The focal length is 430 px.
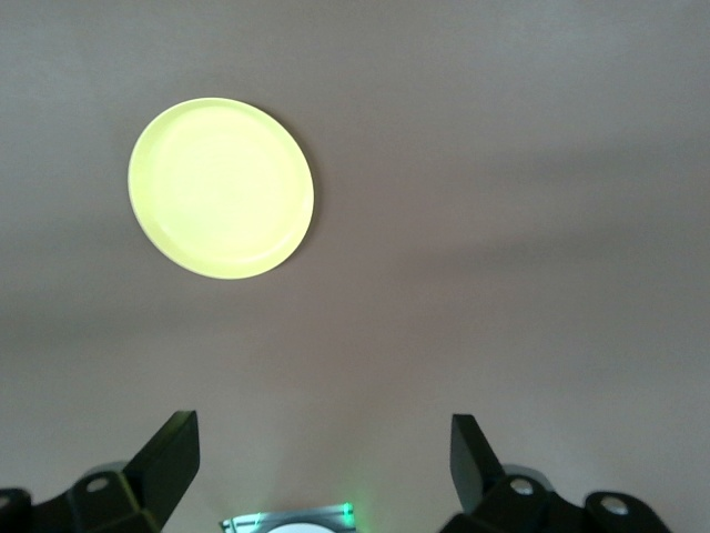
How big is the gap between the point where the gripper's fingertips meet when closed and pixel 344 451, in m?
0.467

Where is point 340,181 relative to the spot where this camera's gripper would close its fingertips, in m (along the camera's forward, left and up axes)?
(0.289, 0.008, 0.151)

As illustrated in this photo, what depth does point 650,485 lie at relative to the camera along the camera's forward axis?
640 millimetres

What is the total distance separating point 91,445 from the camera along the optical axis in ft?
1.864

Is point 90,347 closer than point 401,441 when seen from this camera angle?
Yes

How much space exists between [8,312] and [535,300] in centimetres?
61.8

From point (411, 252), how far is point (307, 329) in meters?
0.154

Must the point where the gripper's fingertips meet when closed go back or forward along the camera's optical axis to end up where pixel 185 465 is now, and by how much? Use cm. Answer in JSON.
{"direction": "back", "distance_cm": 2.5}

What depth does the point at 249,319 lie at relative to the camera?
1.667ft

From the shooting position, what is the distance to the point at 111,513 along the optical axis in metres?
0.096

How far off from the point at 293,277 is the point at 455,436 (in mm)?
368

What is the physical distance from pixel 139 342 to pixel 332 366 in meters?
0.235

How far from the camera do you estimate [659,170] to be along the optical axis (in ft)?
1.517

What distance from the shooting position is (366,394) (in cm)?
55.6

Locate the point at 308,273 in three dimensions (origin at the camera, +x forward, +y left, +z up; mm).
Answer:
(490, 56, -6)

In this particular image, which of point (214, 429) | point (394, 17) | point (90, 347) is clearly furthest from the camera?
point (214, 429)

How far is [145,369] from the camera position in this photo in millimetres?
527

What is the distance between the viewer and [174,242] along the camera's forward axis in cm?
46.3

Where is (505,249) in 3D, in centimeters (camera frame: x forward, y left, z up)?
(48.9, -16.8, 2.2)

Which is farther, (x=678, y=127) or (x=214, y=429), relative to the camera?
(x=214, y=429)

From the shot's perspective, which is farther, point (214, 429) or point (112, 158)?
point (214, 429)

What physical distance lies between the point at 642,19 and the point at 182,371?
625 mm

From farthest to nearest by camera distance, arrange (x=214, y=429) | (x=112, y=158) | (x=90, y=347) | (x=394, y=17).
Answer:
(x=214, y=429), (x=90, y=347), (x=112, y=158), (x=394, y=17)

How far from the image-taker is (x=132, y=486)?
11.2 centimetres

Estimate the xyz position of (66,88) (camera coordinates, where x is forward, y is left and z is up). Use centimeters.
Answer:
(40.8, 28.0, 17.3)

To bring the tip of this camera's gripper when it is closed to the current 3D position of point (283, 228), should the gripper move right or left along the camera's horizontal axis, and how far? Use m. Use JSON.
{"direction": "left", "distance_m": 0.069}

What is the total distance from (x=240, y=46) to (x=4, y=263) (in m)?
0.353
